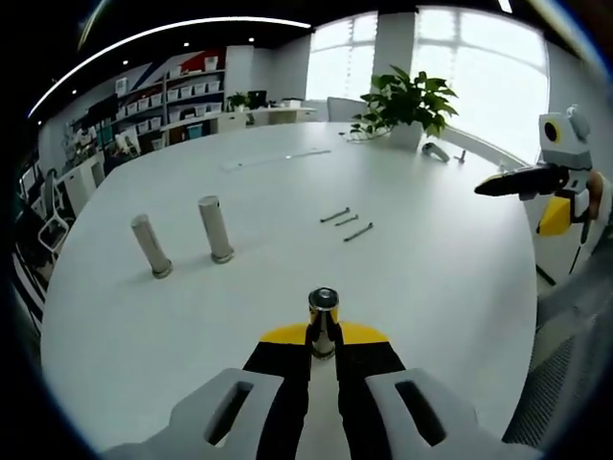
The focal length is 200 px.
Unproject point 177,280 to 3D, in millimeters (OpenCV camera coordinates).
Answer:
(-140, 44, 161)

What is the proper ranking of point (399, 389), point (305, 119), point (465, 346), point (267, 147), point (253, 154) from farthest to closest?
point (305, 119) > point (267, 147) > point (253, 154) > point (465, 346) > point (399, 389)

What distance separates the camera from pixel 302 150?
1.697 feet

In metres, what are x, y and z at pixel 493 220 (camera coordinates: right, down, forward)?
(0.369, -0.031, 0.316)

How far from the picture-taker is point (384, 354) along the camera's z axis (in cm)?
7.1

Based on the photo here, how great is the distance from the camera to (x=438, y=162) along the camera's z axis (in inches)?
24.79

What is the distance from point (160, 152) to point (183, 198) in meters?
0.57

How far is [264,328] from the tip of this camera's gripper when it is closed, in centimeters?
5.3

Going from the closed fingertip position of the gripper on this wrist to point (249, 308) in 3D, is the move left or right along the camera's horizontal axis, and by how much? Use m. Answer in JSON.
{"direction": "left", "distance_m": 0.061}

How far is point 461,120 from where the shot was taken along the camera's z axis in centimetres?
163.1

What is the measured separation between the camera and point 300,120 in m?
2.82

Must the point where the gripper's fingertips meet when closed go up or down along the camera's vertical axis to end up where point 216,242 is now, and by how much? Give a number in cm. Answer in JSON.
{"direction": "up", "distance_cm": 5.1}

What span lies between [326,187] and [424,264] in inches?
8.08

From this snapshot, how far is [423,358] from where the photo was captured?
12.2cm

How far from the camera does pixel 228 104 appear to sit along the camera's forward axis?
2646 mm

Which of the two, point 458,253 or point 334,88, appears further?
point 334,88

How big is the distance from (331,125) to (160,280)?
1.13m

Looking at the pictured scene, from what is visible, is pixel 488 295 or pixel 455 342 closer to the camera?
pixel 455 342

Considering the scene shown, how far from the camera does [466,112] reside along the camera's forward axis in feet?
5.01

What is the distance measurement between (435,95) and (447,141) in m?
1.76

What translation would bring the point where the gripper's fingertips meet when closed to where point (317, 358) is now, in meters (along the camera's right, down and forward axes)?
(-0.005, 0.028, 0.008)

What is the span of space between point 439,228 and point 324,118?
151.79 inches

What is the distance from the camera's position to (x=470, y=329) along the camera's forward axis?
0.453ft

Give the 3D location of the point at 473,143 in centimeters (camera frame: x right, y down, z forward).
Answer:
(171.0, -102.5, 161.5)

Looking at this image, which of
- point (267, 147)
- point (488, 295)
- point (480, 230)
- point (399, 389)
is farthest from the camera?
point (267, 147)

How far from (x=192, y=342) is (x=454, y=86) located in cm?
277.3

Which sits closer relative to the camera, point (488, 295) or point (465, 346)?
point (465, 346)
